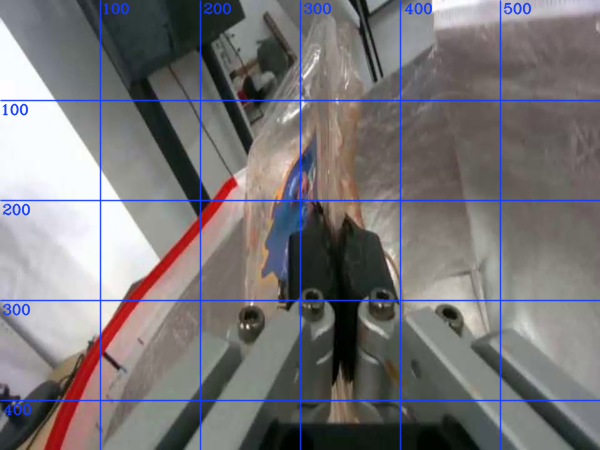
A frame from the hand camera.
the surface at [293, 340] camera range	7.7 centimetres.
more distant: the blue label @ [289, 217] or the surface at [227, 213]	The surface at [227, 213].
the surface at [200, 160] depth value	108.8 centimetres.
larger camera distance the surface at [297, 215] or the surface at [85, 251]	The surface at [85, 251].
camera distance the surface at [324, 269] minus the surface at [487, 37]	-5.6 centimetres.
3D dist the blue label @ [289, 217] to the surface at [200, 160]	101.2 centimetres.
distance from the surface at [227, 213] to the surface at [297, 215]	13.1 centimetres.
